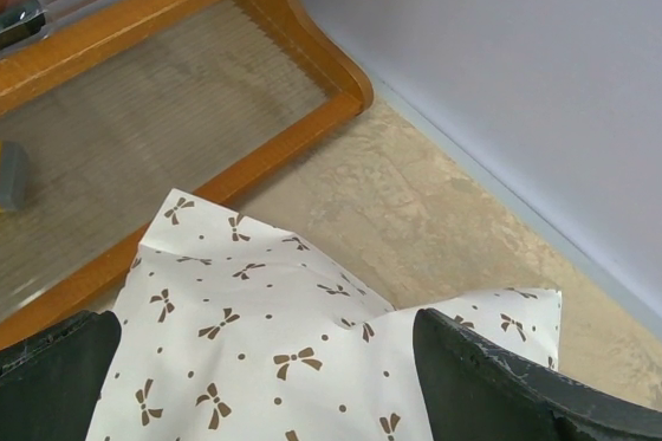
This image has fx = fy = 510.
(1) Give the straight-line distance between the paper at <261, 416> and the tool tip. Use a full sentence.
Solution: Distance from the claw tips to the paper at <261, 416> is estimated at 42 millimetres.
